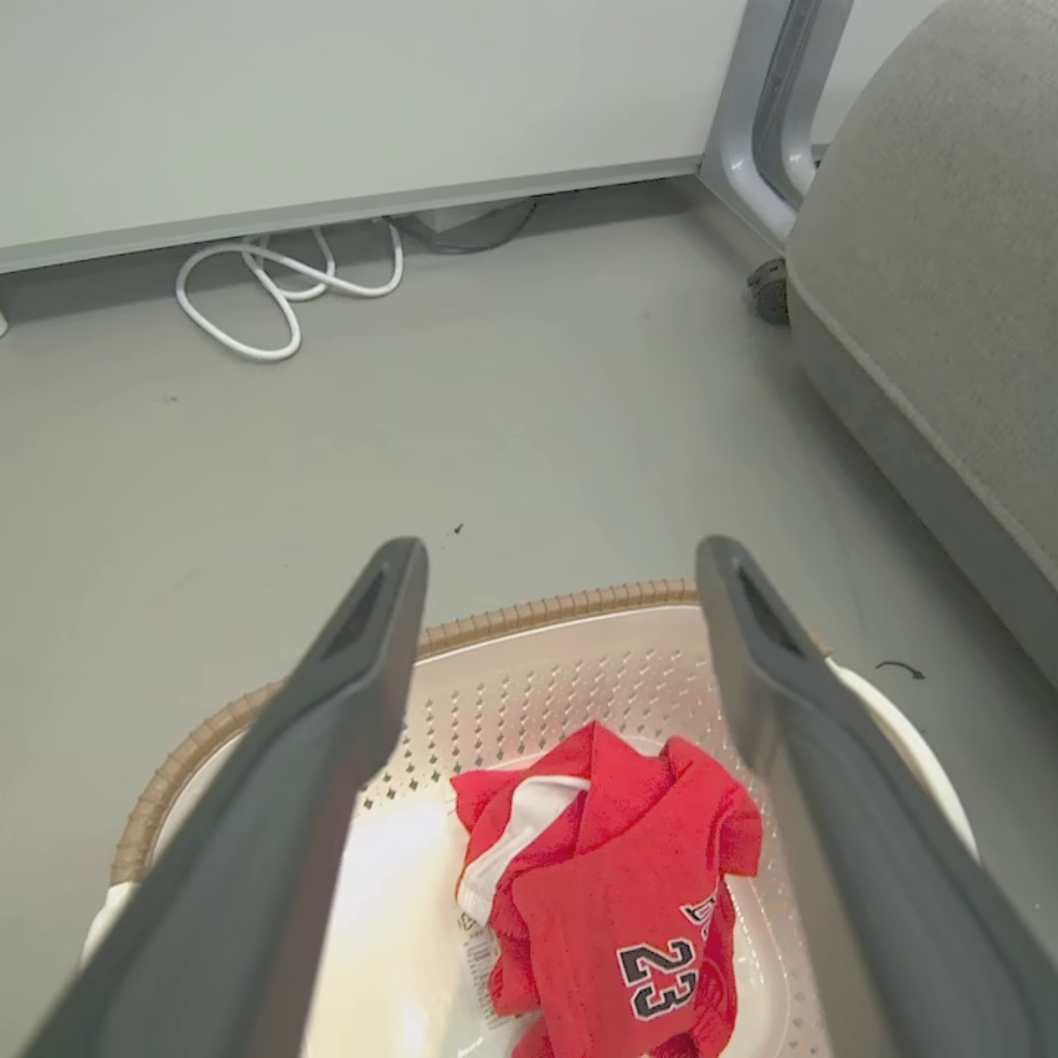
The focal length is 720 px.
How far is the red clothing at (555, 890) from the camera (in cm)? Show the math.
Real span ≈ 12.6 cm
Edges: (460, 890), (728, 890)
Apparent span = 728 - 460 = 268 px
Distance from the camera = focal length * real span / apparent span = 720 * 12.6 / 268 = 33.9 cm
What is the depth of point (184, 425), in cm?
53.5
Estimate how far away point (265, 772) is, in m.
0.07
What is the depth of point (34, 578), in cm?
44.8
